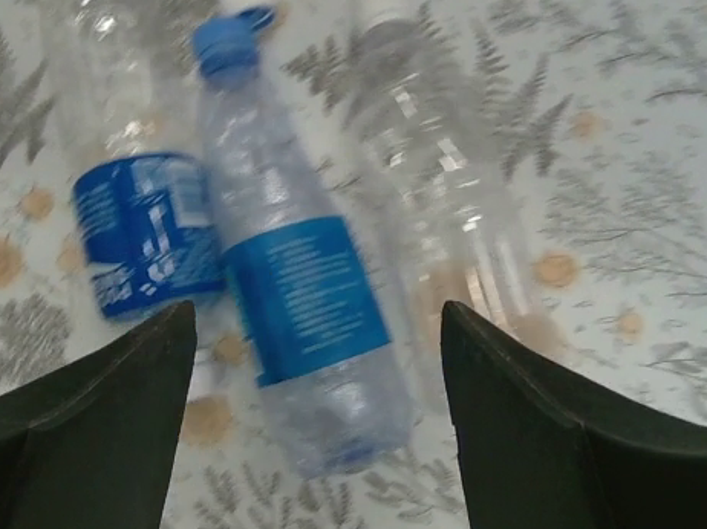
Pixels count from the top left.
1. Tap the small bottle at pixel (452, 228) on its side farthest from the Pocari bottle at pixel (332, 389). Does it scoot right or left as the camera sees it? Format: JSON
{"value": "left"}
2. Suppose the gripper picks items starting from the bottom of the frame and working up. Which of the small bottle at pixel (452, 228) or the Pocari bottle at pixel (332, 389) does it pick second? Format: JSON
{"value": "the small bottle"}
